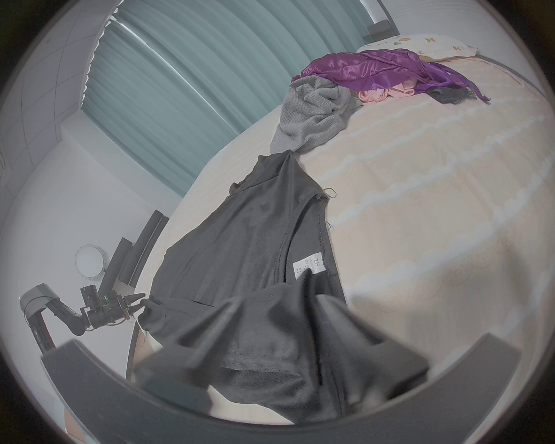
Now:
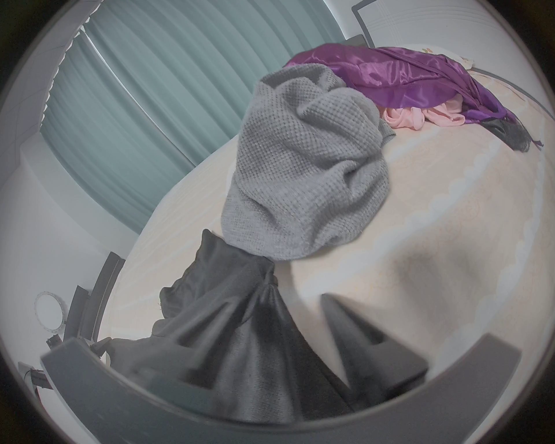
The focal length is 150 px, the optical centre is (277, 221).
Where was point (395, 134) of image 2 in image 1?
[362, 105]
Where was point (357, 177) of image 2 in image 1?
[321, 120]
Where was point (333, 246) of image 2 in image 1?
[315, 147]
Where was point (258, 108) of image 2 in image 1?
[289, 97]
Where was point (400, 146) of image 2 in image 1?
[361, 110]
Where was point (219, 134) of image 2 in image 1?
[259, 106]
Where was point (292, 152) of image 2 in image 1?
[301, 114]
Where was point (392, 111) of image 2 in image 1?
[364, 92]
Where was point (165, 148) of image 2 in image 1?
[210, 118]
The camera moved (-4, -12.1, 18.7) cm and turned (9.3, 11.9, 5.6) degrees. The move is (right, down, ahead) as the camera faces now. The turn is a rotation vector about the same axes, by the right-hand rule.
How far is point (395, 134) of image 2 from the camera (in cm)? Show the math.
Match in image 1: (362, 105)
Lens distortion: too large to triangulate
Depth: about 14.3 cm
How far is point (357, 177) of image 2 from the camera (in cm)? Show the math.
Match in image 1: (321, 120)
Lens distortion: too large to triangulate
Depth: about 8.8 cm
